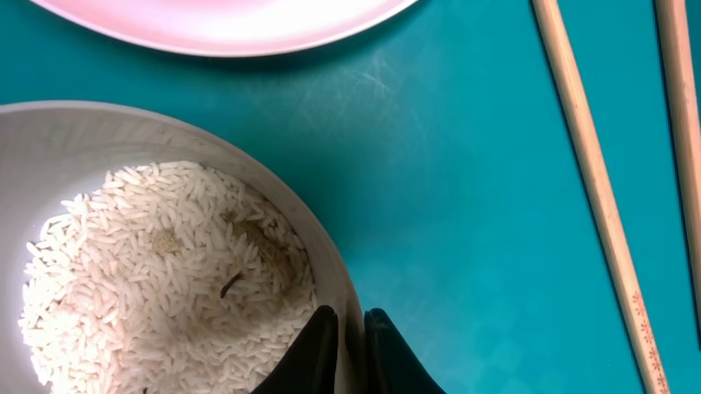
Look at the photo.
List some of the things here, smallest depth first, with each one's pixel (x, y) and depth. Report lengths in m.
1. pink plate: [203, 27], 0.106 m
2. white rice: [170, 277], 0.114 m
3. wooden chopstick: [564, 69], 0.128 m

